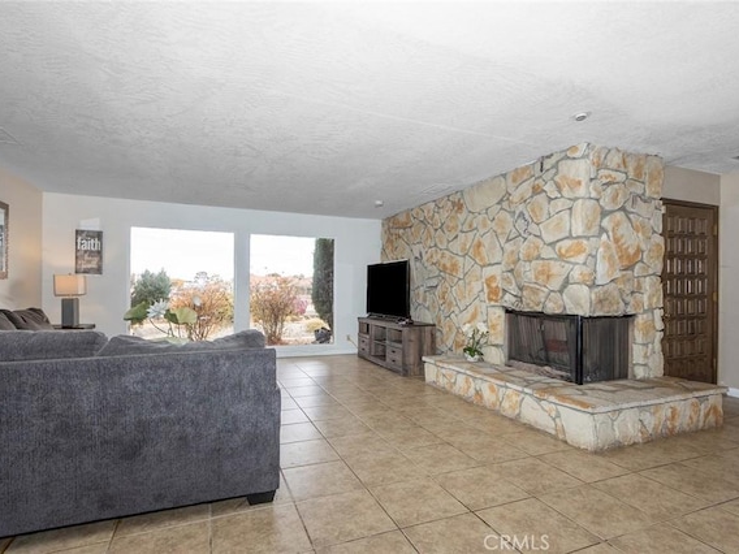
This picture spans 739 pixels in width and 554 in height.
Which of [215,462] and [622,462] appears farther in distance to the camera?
[622,462]

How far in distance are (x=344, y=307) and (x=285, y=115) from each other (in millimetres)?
4711

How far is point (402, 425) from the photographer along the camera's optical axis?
3.45 m

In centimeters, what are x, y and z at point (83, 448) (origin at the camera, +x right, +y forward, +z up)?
(-134, 186, -80)

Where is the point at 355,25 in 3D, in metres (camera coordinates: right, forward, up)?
(-0.07, 1.89, 1.20)

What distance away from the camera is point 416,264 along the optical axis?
6.28 m

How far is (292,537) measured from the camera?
190cm

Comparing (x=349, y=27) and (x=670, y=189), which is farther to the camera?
(x=670, y=189)

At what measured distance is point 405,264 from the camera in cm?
588

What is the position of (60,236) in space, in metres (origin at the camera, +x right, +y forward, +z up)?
(-4.37, 5.60, 0.58)

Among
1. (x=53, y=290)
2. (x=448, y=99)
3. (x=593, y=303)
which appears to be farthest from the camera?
(x=53, y=290)

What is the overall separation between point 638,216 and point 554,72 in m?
2.14

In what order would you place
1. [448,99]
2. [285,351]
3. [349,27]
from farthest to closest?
[285,351], [448,99], [349,27]

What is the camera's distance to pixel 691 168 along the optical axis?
4360 millimetres

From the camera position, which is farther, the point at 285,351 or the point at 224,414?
the point at 285,351

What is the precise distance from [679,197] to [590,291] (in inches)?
78.0

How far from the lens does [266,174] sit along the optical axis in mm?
4512

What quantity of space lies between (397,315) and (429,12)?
4.64 metres

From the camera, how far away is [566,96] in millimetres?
2604

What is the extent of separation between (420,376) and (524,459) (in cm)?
268

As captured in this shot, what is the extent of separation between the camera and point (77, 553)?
1783 mm

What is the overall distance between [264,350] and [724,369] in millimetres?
5242

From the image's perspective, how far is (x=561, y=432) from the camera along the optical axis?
10.3ft
